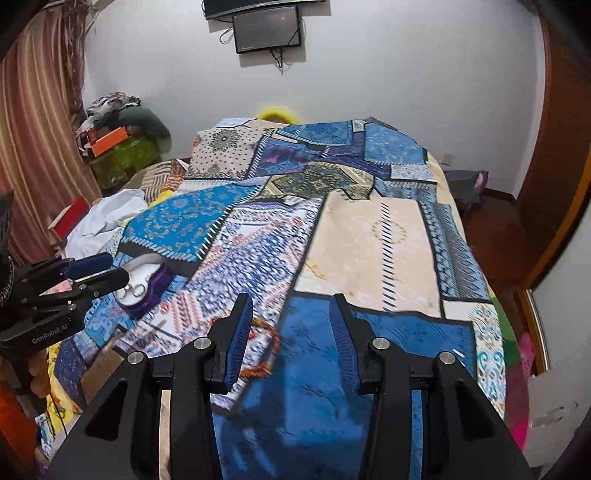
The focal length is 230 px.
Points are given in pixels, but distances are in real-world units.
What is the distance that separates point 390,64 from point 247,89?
3.064 feet

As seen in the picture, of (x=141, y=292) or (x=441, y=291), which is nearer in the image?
(x=441, y=291)

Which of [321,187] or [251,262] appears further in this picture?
[321,187]

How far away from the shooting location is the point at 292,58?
41.52 inches

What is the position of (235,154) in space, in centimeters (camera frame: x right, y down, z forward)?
(-15.6, -27.0, 63.9)

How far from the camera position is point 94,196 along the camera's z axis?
4.406ft

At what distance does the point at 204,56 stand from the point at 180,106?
439 millimetres

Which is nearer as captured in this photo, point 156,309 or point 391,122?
point 156,309

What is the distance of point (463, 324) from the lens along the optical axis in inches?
7.14

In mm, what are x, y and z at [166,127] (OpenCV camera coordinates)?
(-966, -931, 1460)

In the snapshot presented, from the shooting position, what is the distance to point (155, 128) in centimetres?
136.2

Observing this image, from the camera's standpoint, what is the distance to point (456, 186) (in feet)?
3.79

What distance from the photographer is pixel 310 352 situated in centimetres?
17.1

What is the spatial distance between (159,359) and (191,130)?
5.998ft

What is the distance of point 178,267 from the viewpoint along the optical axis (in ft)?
1.07

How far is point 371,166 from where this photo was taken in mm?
557

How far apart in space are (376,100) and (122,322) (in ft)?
5.21

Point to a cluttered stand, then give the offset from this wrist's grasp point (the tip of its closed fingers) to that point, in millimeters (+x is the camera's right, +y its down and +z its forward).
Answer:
(118, 148), offset (-1175, -705, 1030)
